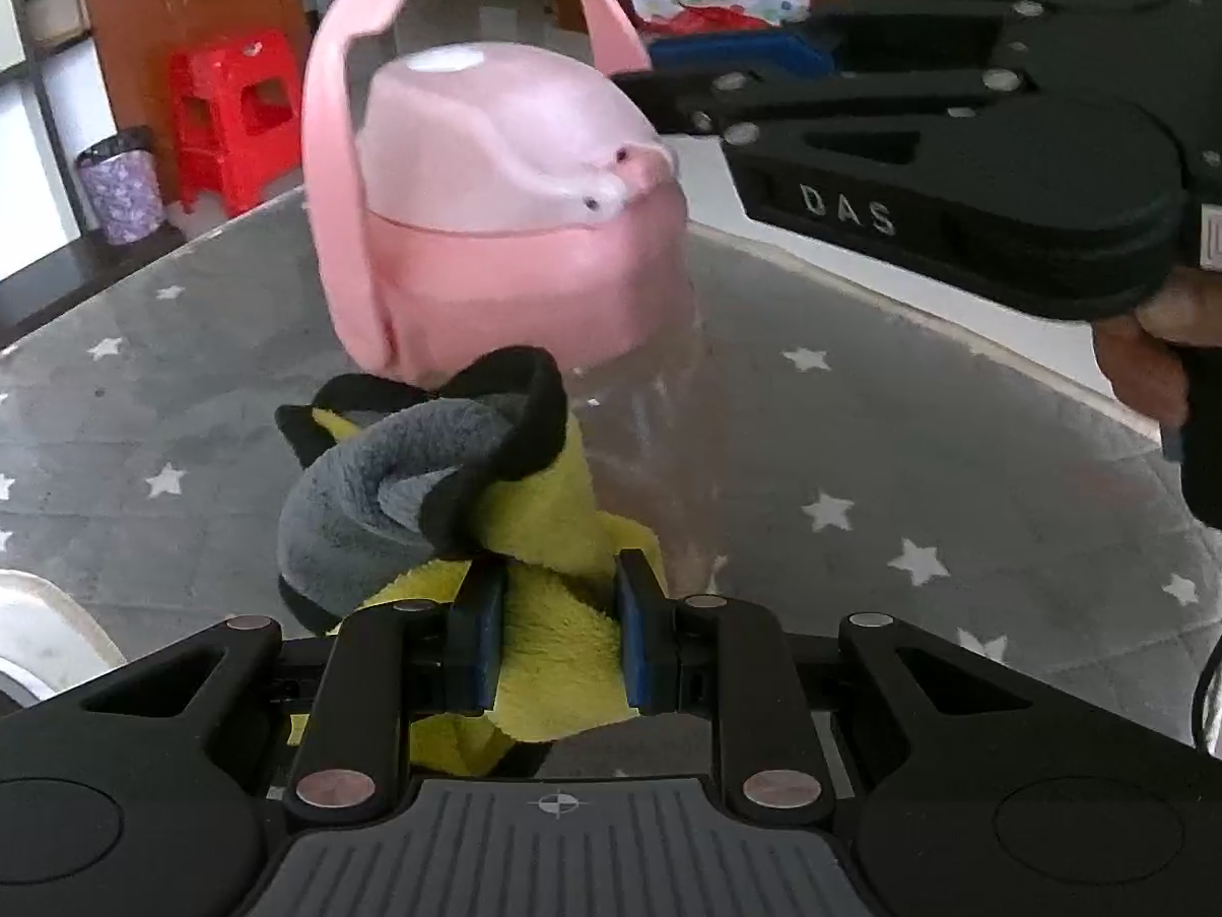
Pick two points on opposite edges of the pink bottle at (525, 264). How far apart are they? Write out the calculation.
Physical span: about 8.4 cm
Edges: (324, 287), (684, 246)
Apparent span = sqrt((684 - 324)^2 + (287 - 246)^2) = 362 px
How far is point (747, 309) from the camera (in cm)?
43.9
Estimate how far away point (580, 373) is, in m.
0.18
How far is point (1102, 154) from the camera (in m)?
0.08
